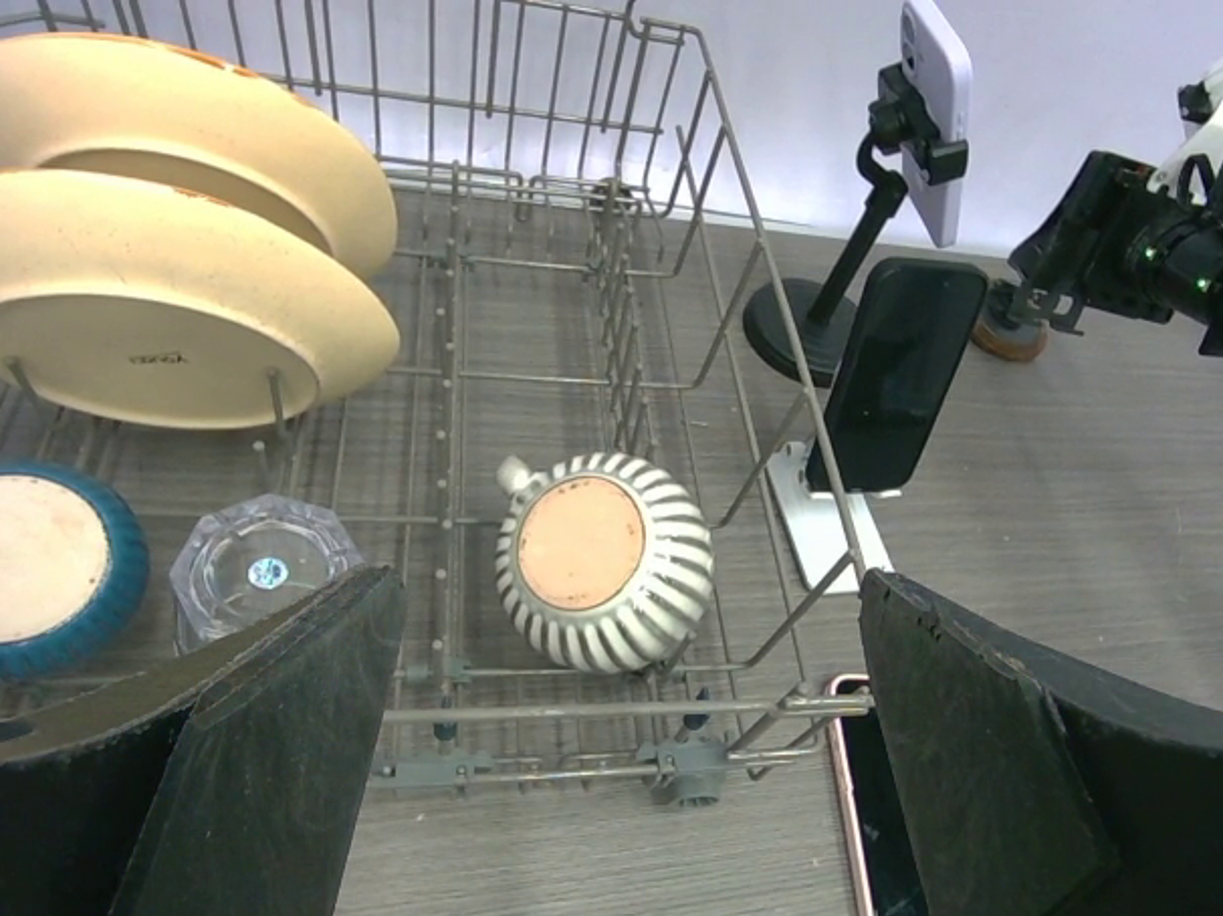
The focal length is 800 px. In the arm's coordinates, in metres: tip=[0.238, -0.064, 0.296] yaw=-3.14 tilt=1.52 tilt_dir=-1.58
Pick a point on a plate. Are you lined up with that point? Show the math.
Plate: at (95, 101)
Going straight down, the gripper lands at: (495, 876)
Gap right in the image ≈ -0.207 m
Gap up in the image ≈ 0.242 m
Image right, in the arm's axes = (cos(yaw), sin(yaw)) = (cos(-3.14), sin(-3.14)) = (-1.000, -0.002)
Image up, in the arm's axes = (-sin(yaw), cos(yaw)) = (0.002, -1.000)
Move = gap right · image right + gap up · image up = -0.207 · (-1.000, -0.002) + 0.242 · (0.002, -1.000) = (0.207, -0.242) m
New position = tip + move = (0.238, -0.064) + (0.207, -0.242) = (0.445, -0.306) m
Length of the move = √(0.207² + (-0.242)²) = 0.318 m
Lined up (within 0.02 m)? 0.318 ≥ 0.02, so no
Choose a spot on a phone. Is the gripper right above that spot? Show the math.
Phone: at (935, 55)
Going straight down, the gripper lands at: (495, 876)
Gap right in the image ≈ 0.175 m
Gap up in the image ≈ 0.371 m
Image right, in the arm's axes = (cos(yaw), sin(yaw)) = (cos(-3.14), sin(-3.14)) = (-1.000, -0.002)
Image up, in the arm's axes = (-sin(yaw), cos(yaw)) = (0.002, -1.000)
Move = gap right · image right + gap up · image up = 0.175 · (-1.000, -0.002) + 0.371 · (0.002, -1.000) = (-0.174, -0.371) m
New position = tip + move = (0.238, -0.064) + (-0.174, -0.371) = (0.064, -0.435) m
Length of the move = √((-0.174)² + (-0.371)²) = 0.410 m
Lined up (within 0.02 m)? 0.410 ≥ 0.02, so no
